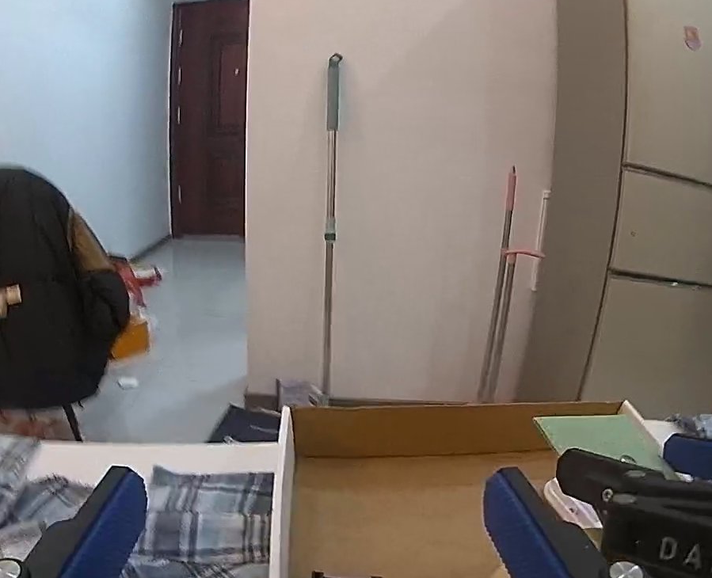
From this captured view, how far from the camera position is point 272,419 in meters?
1.583

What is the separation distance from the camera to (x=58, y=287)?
1070mm

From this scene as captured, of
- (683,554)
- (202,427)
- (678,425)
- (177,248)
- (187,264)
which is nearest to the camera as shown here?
(683,554)

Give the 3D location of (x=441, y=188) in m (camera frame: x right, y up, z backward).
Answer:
(0.264, 0.309, -1.462)

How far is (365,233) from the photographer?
150.2 centimetres

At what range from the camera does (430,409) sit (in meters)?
0.292

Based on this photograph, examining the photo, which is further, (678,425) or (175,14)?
(175,14)

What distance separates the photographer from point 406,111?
1.397 meters

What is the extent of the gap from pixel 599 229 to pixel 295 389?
1.097 metres

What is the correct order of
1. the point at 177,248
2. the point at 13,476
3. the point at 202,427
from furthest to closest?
1. the point at 177,248
2. the point at 202,427
3. the point at 13,476

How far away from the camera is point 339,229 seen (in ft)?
4.906

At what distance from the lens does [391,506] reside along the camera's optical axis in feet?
0.859

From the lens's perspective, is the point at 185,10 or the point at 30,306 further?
the point at 185,10

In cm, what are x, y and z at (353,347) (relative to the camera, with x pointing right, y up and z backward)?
(-0.7, -19.2, -160.7)

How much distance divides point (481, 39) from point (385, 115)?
397 mm

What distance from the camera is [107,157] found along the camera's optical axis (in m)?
2.853

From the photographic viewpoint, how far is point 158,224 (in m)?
3.854

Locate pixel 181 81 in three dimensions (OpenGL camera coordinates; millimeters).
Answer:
(-1467, 1850, -3781)

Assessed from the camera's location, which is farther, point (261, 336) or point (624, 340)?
point (261, 336)

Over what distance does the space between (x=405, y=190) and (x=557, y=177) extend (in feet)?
1.577

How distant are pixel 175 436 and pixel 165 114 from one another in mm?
3242

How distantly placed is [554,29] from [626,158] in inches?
24.83

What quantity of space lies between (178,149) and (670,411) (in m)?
4.032
